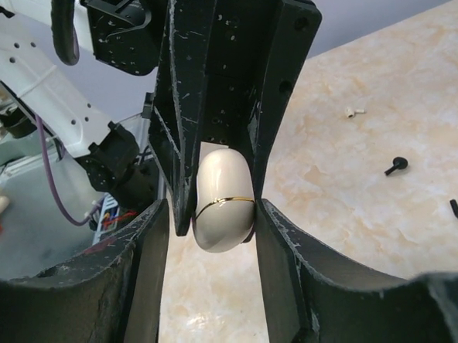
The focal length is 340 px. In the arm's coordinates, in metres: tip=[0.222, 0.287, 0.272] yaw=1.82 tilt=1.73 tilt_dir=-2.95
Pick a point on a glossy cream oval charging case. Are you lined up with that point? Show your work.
Glossy cream oval charging case: at (224, 185)
Going straight down, the gripper lands at: (212, 205)
Error right in the picture ≈ 0.009 m
Error up in the picture ≈ 0.000 m
Picture right, in the arm's axes = (cos(yaw), sin(yaw)) = (cos(1.82), sin(1.82)) = (-0.247, 0.969)
Picture up, in the arm's axes = (-sin(yaw), cos(yaw)) = (-0.969, -0.247)
Move = error right · picture right + error up · picture up = 0.009 · (-0.247, 0.969) + 0.000 · (-0.969, -0.247) = (-0.002, 0.009) m
Target = tip + move = (0.222, 0.287) + (-0.002, 0.009) = (0.220, 0.296) m
Distance to move = √((-0.002)² + 0.009²) = 0.009 m
Lined up (within 0.02 m)? 0.009 < 0.02, so yes
